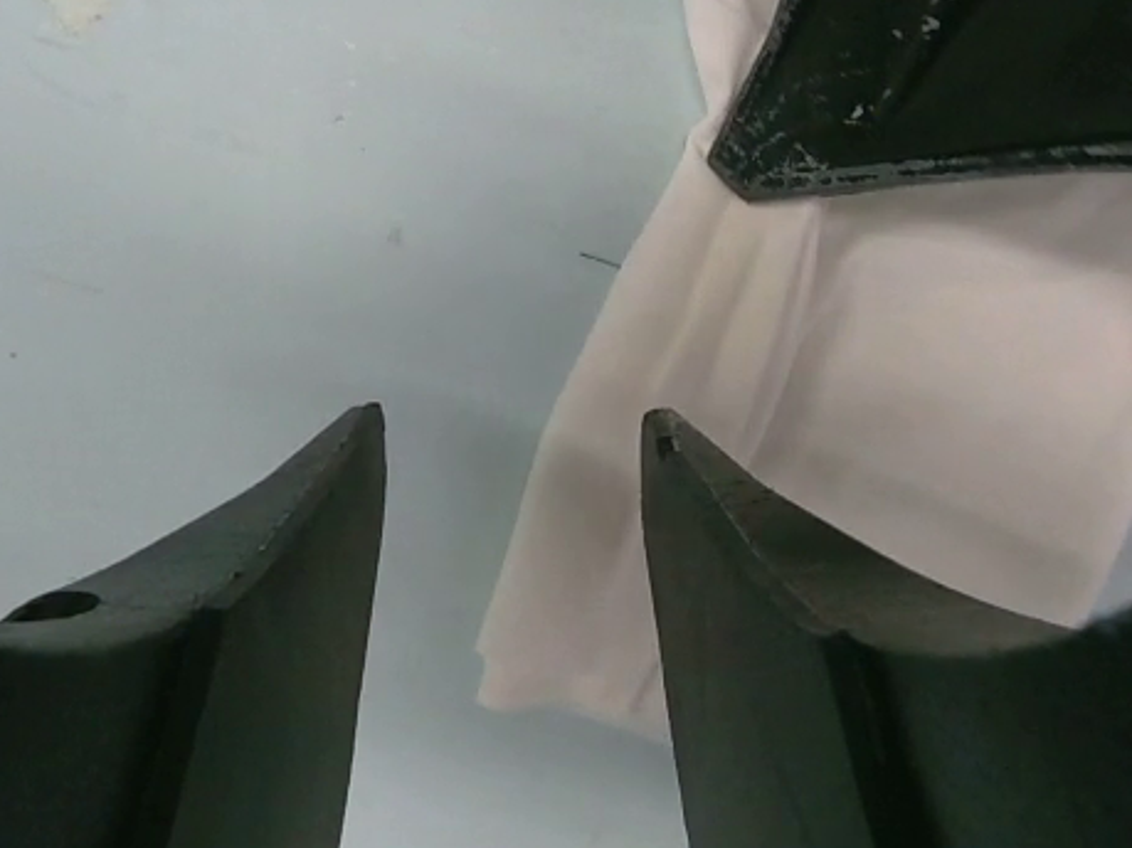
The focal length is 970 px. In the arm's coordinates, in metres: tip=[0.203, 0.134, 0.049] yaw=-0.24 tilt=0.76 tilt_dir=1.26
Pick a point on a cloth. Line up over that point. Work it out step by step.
Cloth: pixel (958, 368)
Spot straight below the gripper: (498, 378)
Error right in the picture ≈ 0.091 m
Error up in the picture ≈ 0.001 m
Picture right, in the arm's axes = (cos(yaw), sin(yaw)) = (cos(-0.24), sin(-0.24)) = (0.971, -0.238)
Picture up, in the arm's axes = (-sin(yaw), cos(yaw)) = (0.238, 0.971)
Move = error right × picture right + error up × picture up = 0.091 × (0.971, -0.238) + 0.001 × (0.238, 0.971) = (0.089, -0.021) m
New position = tip + move = (0.203, 0.134) + (0.089, -0.021) = (0.292, 0.113) m
Distance to move = √(0.089² + (-0.021)²) = 0.091 m
Lined up before moving (within 0.02 m)? 0.091 ≥ 0.02, so no
